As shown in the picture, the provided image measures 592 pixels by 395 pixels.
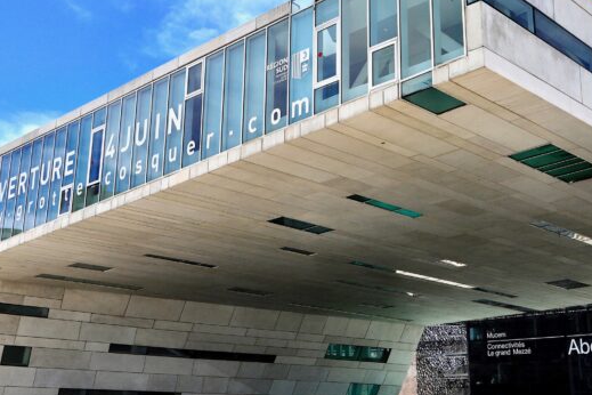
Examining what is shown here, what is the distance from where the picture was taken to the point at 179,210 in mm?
25656

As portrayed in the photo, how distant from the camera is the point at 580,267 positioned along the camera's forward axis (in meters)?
34.0

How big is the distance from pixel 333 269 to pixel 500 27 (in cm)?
2067

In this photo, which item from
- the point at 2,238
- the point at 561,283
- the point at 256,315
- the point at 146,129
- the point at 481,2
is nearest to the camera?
the point at 481,2

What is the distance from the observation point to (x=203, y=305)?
44451mm

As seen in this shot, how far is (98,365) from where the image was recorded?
41.9 m

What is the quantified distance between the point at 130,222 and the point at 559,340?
157 ft

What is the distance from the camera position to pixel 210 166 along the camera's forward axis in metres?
21.8

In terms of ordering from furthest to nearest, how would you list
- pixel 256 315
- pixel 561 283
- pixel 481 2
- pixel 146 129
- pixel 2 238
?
pixel 256 315, pixel 561 283, pixel 2 238, pixel 146 129, pixel 481 2

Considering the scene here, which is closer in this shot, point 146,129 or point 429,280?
point 146,129

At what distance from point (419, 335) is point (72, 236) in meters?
35.4

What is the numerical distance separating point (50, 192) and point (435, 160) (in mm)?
16071

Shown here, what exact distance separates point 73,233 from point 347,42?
14419 millimetres

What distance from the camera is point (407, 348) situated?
192 ft

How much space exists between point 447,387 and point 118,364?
3837 centimetres

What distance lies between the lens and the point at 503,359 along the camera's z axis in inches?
2663

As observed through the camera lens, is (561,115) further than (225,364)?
No

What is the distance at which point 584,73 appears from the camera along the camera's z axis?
1900cm

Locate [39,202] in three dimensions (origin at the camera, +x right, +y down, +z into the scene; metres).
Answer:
(-10.04, 0.19, 30.24)

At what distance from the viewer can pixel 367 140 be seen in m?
19.2

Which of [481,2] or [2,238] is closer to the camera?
[481,2]

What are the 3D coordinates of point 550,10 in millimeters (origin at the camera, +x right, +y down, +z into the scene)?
(6275, -4602, 18706)

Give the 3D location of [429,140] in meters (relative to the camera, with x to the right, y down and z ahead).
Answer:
(3.34, -1.42, 19.10)
